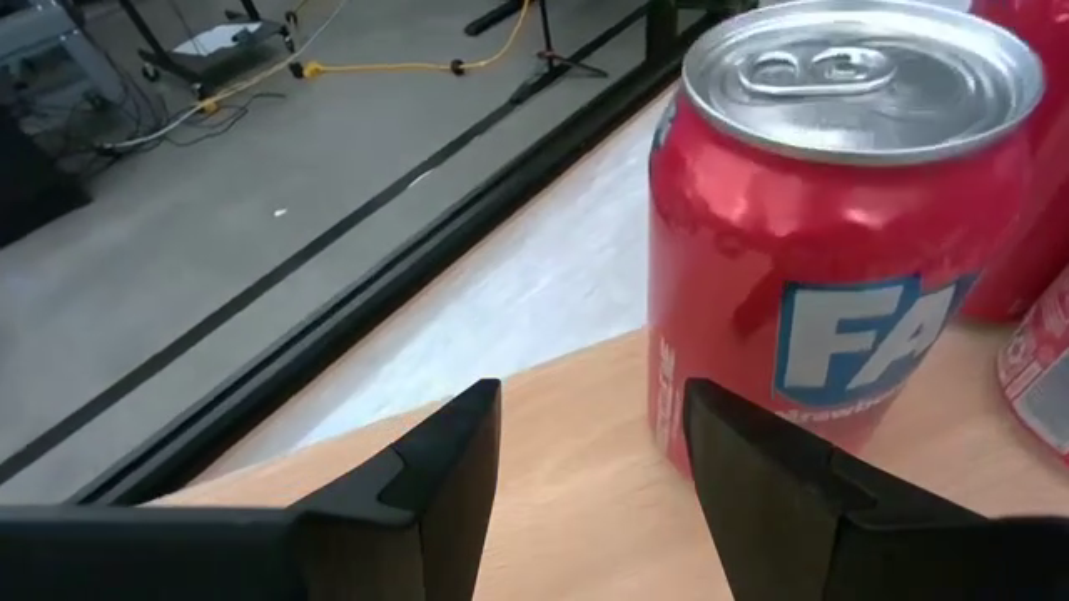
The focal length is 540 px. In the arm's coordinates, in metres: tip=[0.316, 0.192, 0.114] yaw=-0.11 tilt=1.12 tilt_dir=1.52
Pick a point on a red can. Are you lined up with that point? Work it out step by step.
Red can: pixel (1023, 269)
Where the gripper would land, going straight down: (605, 531)
Error right in the image ≈ 0.136 m
Error up in the image ≈ 0.060 m
Image right, in the arm's axes = (cos(yaw), sin(yaw)) = (cos(-0.11), sin(-0.11)) = (0.994, -0.110)
Image up, in the arm's axes = (-sin(yaw), cos(yaw)) = (0.110, 0.994)
Move = error right * image right + error up * image up = 0.136 * (0.994, -0.110) + 0.060 * (0.110, 0.994) = (0.142, 0.045) m
New position = tip + move = (0.316, 0.192) + (0.142, 0.045) = (0.458, 0.237) m
Length of the move = sqrt(0.142^2 + 0.045^2) = 0.149 m
Lined up (within 0.02 m)? 0.149 >= 0.02, so no
